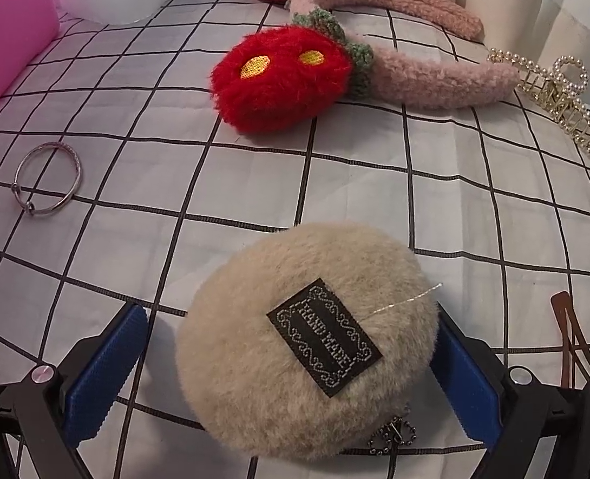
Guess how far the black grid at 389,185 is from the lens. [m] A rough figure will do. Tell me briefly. The black grid at 389,185 sits 0.14 meters from the camera.
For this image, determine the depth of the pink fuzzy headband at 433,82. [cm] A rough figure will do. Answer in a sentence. The estimated depth of the pink fuzzy headband at 433,82 from the camera is 15 centimeters.
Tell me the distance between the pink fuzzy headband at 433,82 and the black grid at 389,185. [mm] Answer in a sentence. The black grid at 389,185 lies at a distance from the pink fuzzy headband at 433,82 of about 62 millimeters.
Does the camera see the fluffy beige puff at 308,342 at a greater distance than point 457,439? No
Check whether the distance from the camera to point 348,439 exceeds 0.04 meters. Yes
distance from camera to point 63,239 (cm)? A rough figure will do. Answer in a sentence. Seen from the camera, point 63,239 lies at a depth of 13 centimeters.
